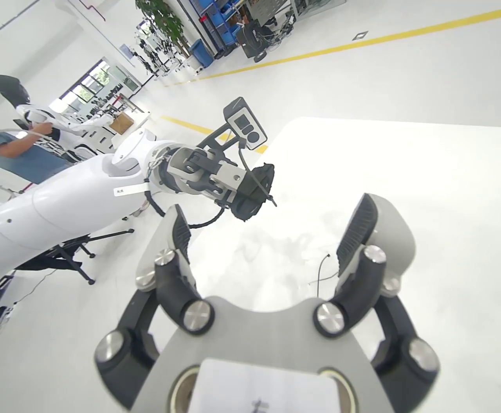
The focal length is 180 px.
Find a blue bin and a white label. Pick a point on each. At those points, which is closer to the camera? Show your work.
Blue bin: pixel (199, 51), depth ~ 440.6 cm
White label: pixel (225, 386), depth ~ 4.5 cm
Compare the depths: 4.5 < 440.6
Closer to the camera: white label
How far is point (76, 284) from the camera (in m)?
2.168
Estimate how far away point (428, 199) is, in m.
0.284
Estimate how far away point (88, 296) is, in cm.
192.4
